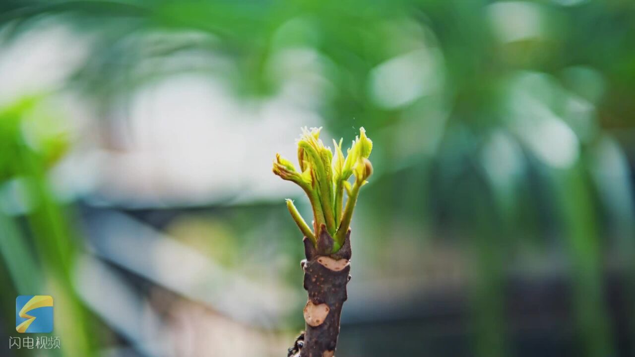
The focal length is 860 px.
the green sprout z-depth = 36.1 cm.
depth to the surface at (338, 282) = 36.4 cm.
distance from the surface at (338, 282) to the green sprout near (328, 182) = 4.3 cm.
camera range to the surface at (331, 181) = 36.3 cm.
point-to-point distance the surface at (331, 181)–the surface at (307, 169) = 1.2 cm.
